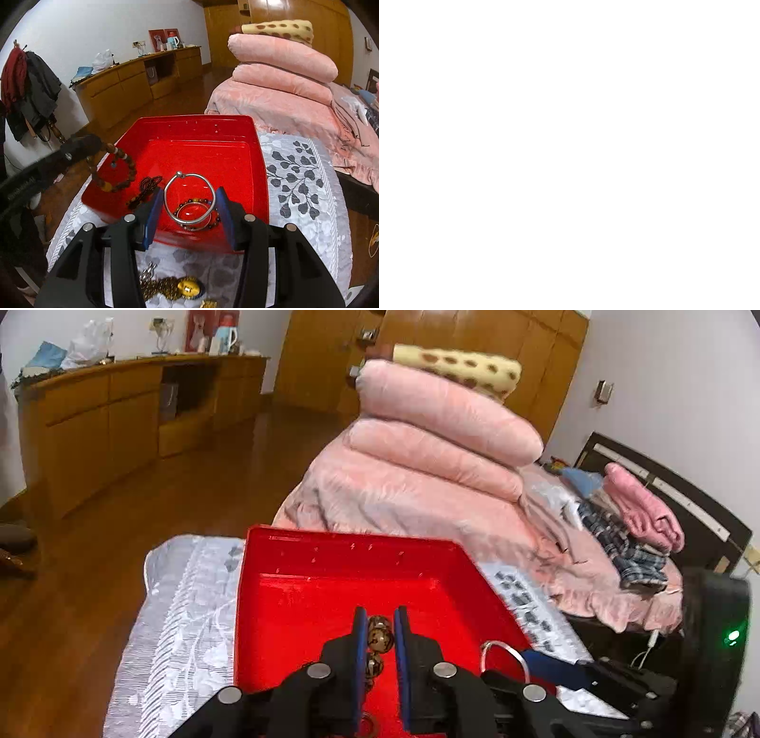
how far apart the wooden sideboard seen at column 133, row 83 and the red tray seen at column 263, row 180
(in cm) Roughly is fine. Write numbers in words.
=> One hundred sixty-nine centimetres
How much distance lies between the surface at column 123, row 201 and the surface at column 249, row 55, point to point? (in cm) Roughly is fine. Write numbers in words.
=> Eighty-five centimetres
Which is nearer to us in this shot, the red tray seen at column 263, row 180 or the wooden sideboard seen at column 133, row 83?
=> The red tray
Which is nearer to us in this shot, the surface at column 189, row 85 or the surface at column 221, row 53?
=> The surface at column 189, row 85
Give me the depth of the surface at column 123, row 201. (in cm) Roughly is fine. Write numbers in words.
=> Twenty-three centimetres
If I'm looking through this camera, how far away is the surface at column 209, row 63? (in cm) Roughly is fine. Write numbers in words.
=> Three hundred twenty-nine centimetres
